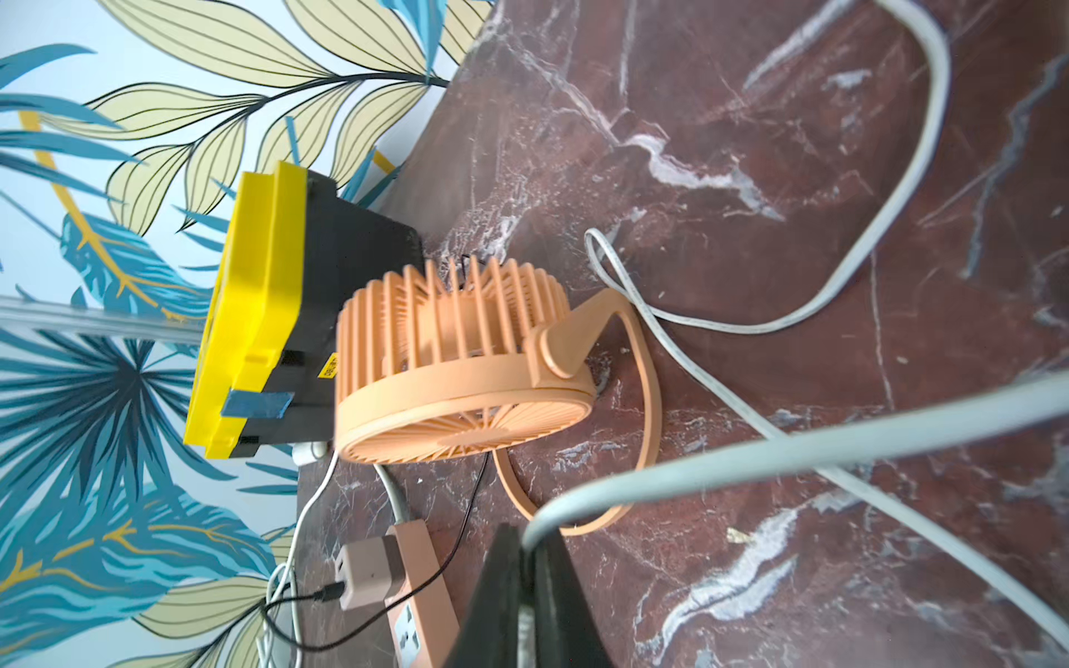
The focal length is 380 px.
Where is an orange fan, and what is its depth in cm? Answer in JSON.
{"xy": [462, 369], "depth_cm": 14.3}
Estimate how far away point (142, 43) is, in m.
0.405
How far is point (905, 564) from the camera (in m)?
0.131
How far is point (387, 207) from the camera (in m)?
0.572
